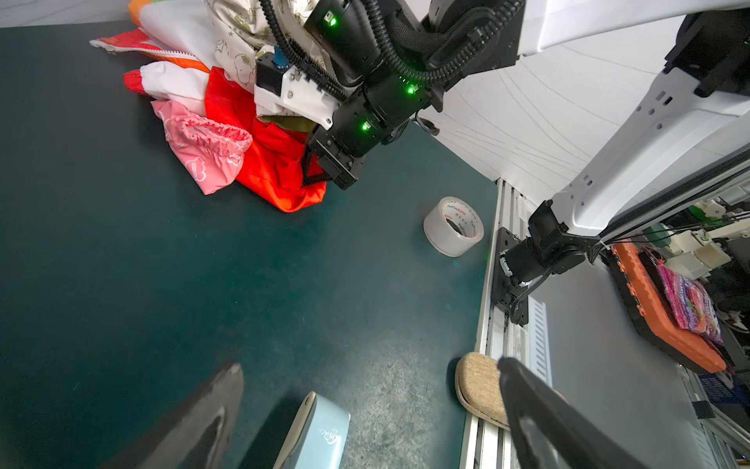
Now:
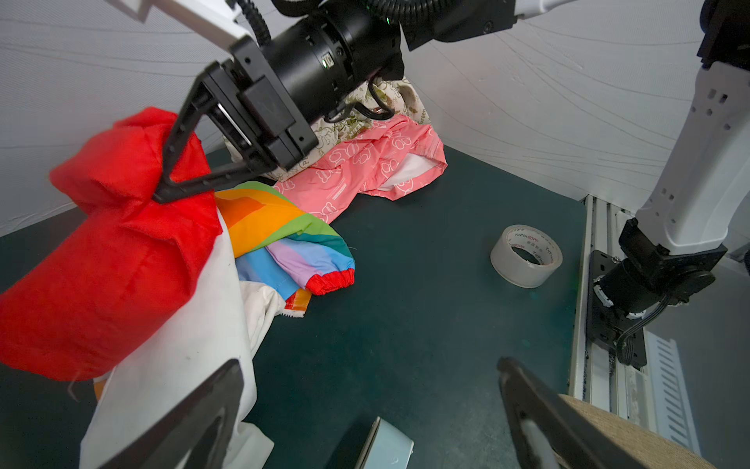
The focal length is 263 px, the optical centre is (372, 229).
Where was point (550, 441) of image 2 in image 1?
on the gripper
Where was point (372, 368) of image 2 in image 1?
[304, 337]
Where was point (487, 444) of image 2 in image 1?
[412, 401]
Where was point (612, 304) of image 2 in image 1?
[511, 274]
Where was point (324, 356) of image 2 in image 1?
[246, 326]
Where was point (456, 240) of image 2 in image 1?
[393, 205]
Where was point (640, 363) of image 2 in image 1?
[524, 322]
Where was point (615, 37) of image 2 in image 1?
hidden
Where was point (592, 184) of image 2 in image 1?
[504, 168]
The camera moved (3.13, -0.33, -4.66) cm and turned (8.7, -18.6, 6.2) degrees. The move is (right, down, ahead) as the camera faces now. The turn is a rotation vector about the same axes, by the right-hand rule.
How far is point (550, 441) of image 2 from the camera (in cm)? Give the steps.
In image 1: it moves with the camera, so can't triangulate
Estimated depth ≈ 7.1 cm
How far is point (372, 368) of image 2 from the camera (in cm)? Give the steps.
In image 1: (304, 337)
Lens distortion: small, but non-square pixels can throw off triangulation
Estimated depth ≈ 31.5 cm
